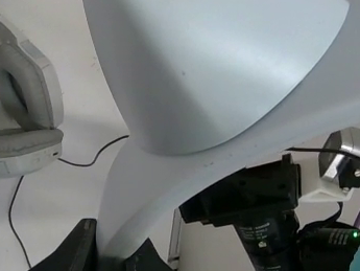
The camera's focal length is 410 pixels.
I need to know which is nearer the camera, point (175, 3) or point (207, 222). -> Point (175, 3).
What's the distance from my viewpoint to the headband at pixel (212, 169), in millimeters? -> Approx. 93 mm.
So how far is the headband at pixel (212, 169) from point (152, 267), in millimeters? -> Approx. 27 mm.
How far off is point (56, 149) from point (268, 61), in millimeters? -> Approx. 454 mm.
